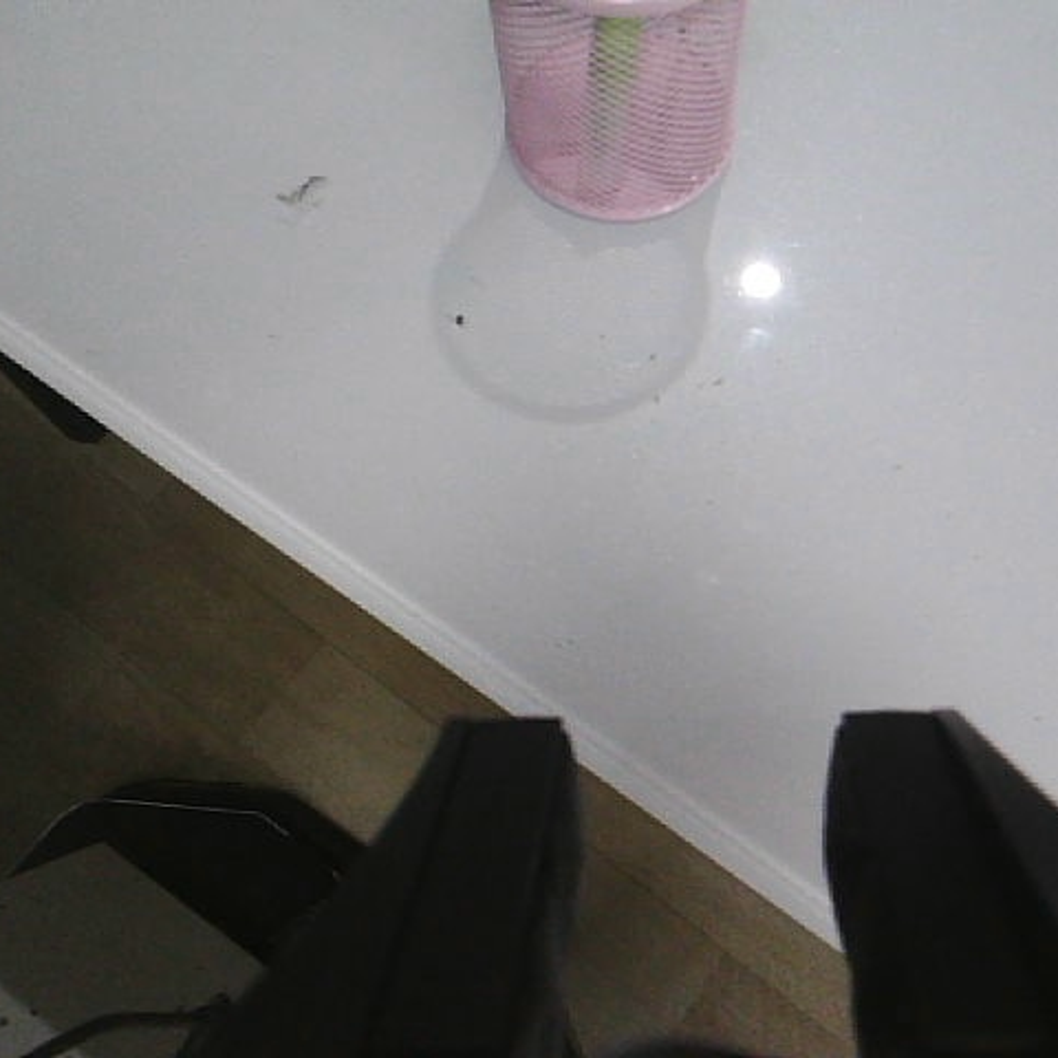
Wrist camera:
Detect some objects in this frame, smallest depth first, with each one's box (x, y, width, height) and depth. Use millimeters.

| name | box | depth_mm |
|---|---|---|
| green pen | [582, 18, 64, 178] | 303 |
| pink mesh cup | [492, 0, 253, 220] | 327 |

